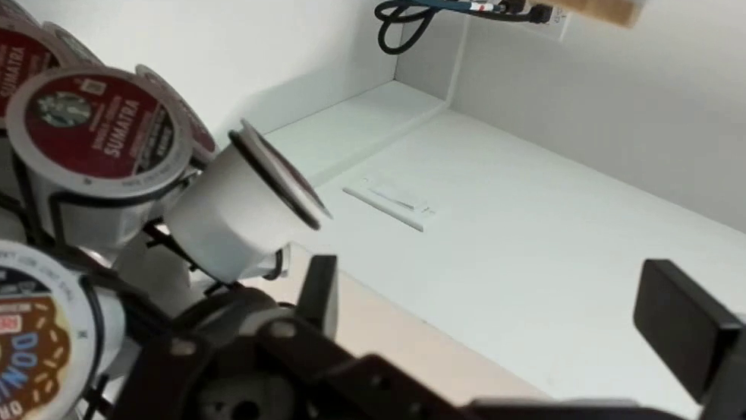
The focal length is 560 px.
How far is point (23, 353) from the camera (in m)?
0.130
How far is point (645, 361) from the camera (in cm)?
52.2
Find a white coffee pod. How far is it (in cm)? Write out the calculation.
Pixel: (96, 127)
Opposite edges: (16, 95), (156, 200)
Size in pixels = √((156 − 16)² + (200 − 95)²) = 175 px
Real size ≈ 5.0 cm
Distance from the camera = focal length × real size ÷ size in pixels = 560 × 5.0 ÷ 175 = 16.0 cm
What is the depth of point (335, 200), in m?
0.651
